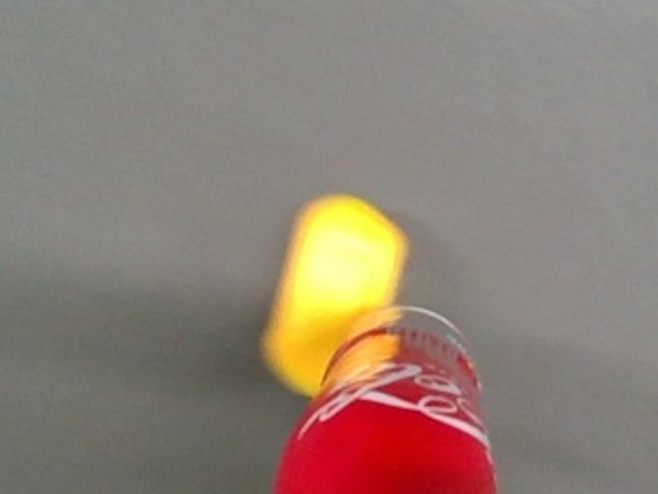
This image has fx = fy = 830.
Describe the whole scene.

A red item with white lettering and a clear rim, which looks like a Coke bottle, rises from the bottom edge of the photo. A bright yellow, blurry object is partly behind it. The background is a plain grey surface with soft shadows.

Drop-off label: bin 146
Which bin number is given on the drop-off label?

The drop-off label gives bin 146.

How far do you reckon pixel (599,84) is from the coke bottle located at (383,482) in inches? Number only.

9.4

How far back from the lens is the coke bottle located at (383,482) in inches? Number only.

5.7

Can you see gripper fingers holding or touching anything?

No gripper fingers are visible

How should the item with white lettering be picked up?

Gently, around its sides

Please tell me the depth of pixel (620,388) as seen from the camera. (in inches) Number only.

13.7

